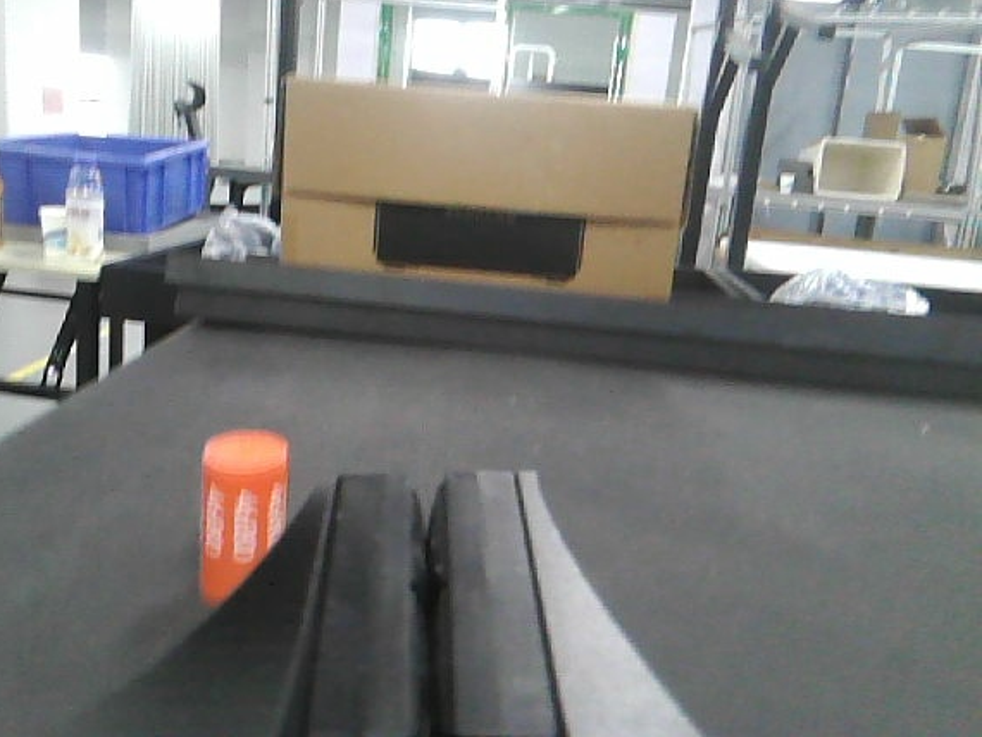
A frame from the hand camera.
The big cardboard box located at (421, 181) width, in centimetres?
Something like 21.1 centimetres.
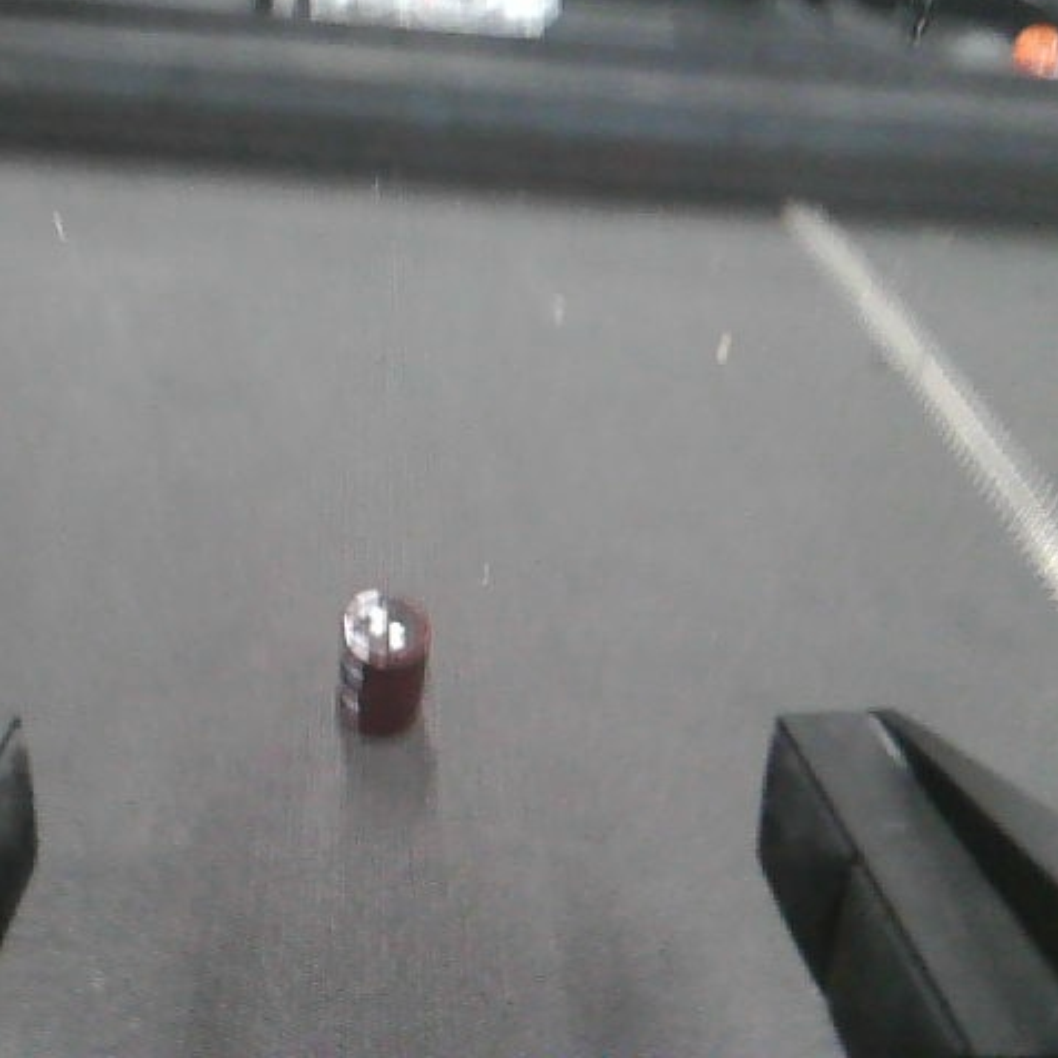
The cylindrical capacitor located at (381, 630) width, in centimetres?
Something like 2.9 centimetres.
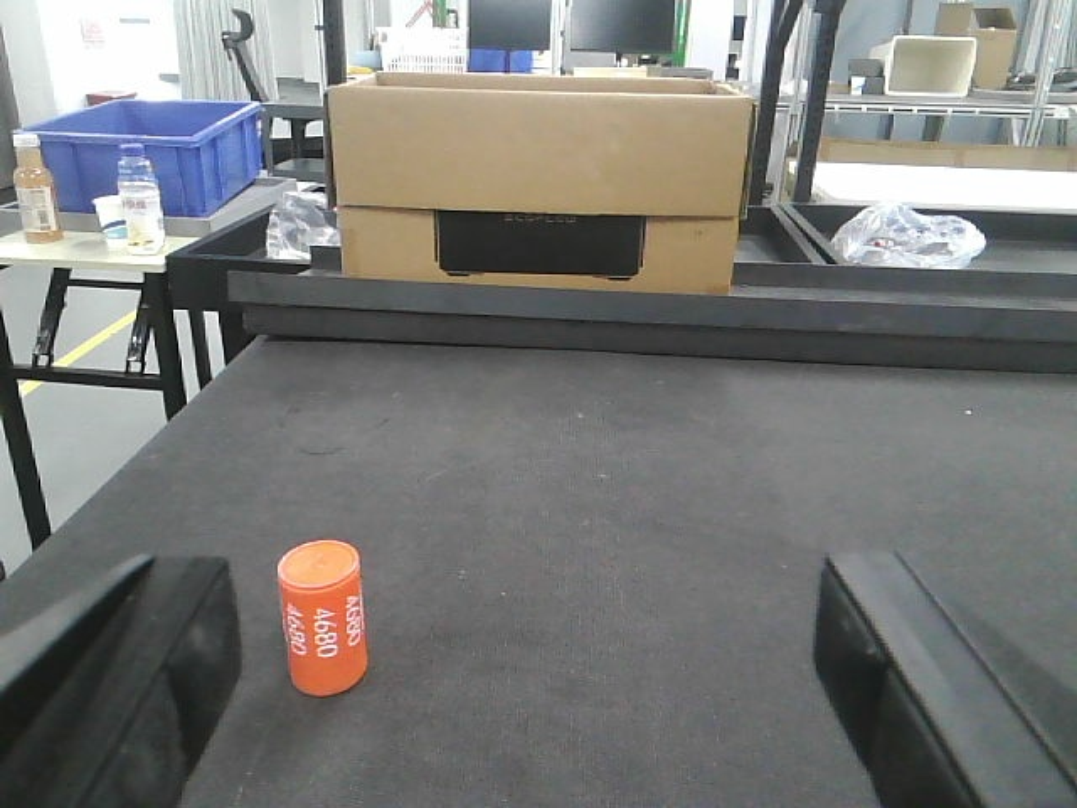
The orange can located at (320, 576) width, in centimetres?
Something like 4.5 centimetres.
